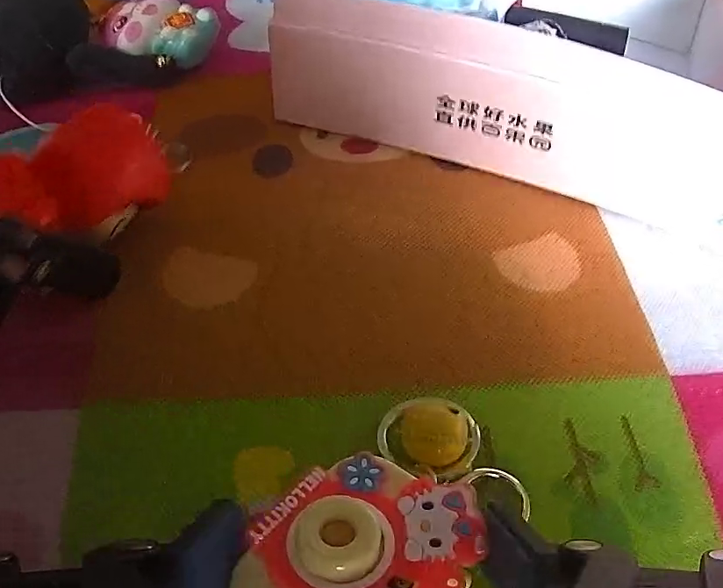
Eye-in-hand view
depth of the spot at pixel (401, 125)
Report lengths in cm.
26.7 cm

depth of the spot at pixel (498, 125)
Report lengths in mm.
249 mm

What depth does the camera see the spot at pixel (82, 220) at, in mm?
201 mm

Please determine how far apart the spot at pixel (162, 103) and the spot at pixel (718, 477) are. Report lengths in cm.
28.7 cm

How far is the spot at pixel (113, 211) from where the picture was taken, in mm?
207 mm

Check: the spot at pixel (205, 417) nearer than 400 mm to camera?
yes

